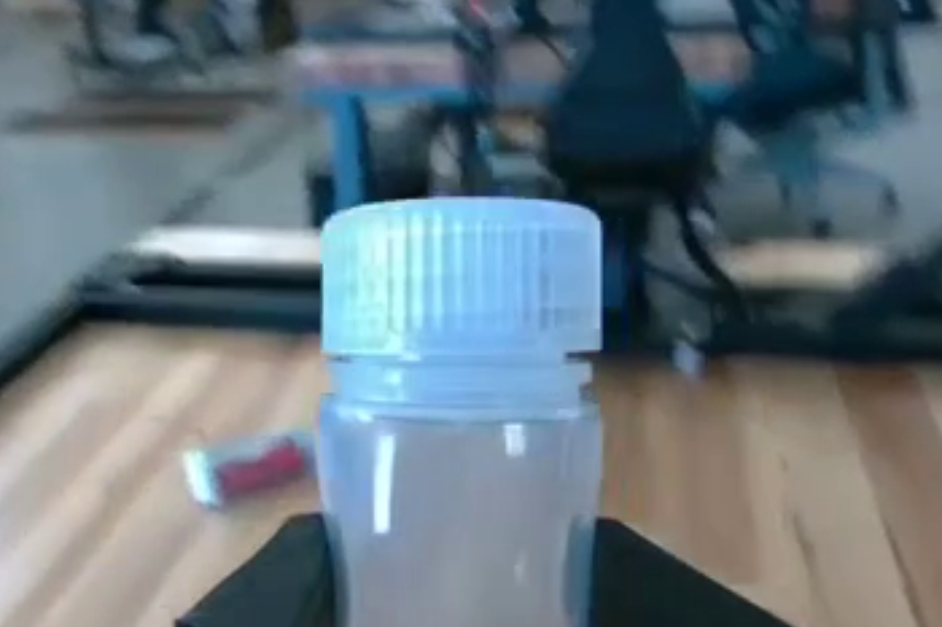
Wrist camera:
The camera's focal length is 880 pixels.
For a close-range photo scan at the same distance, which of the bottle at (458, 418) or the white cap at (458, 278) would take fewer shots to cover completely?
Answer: the white cap
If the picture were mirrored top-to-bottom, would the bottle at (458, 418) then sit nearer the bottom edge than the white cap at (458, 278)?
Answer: no
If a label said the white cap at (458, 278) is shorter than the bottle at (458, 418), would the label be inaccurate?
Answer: no
